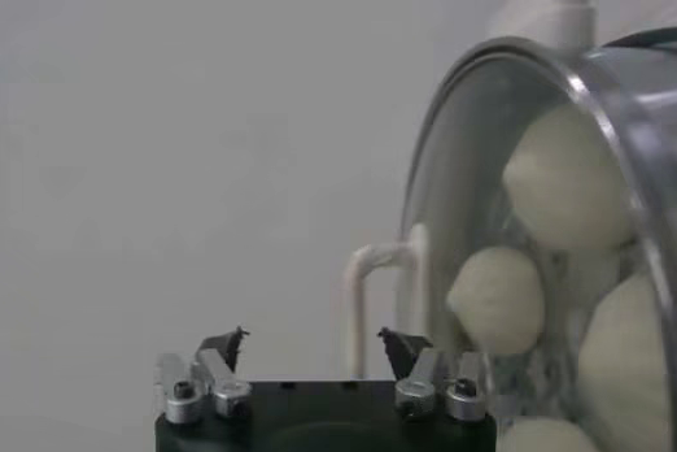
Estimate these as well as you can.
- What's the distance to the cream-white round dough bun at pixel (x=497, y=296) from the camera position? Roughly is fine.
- About 0.26 m from the camera.
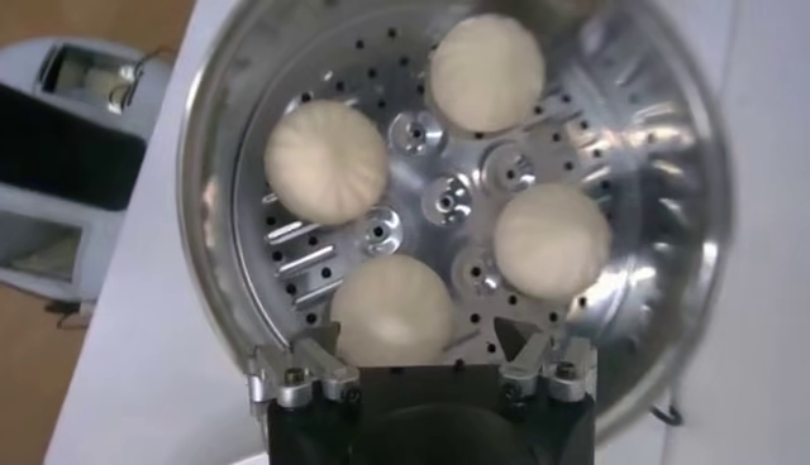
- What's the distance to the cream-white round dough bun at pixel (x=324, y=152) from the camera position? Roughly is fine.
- About 0.23 m from the camera.
